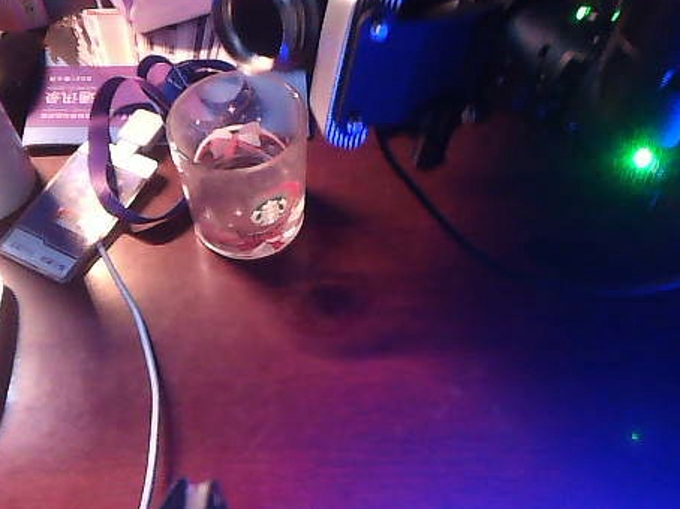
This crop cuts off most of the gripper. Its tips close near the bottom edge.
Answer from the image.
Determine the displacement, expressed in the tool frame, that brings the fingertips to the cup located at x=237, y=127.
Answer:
Left 0.3 in / down 2.4 in / forward 11.6 in.
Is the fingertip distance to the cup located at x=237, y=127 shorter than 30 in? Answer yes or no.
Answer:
Yes.
